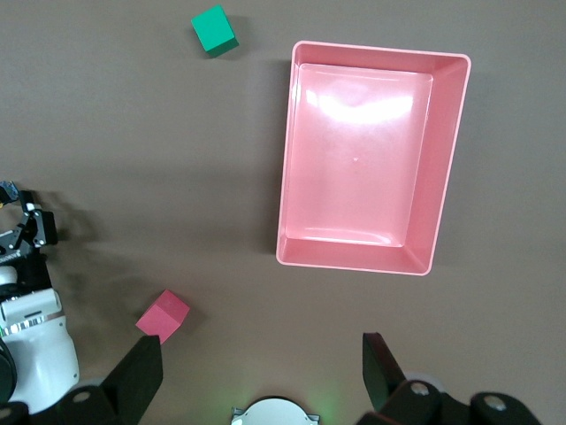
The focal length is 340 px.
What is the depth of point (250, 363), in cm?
69.5
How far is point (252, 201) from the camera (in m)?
0.610
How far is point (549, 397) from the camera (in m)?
0.696
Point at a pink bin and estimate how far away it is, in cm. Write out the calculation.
Location: (288, 159)
Opposite edges: (363, 270), (382, 49)
Span in pixels = sqrt((382 - 363)^2 + (270 - 49)^2) = 222 px
Real span: about 32.5 cm
Depth = focal length * real span / span in pixels = 340 * 32.5 / 222 = 49.8 cm
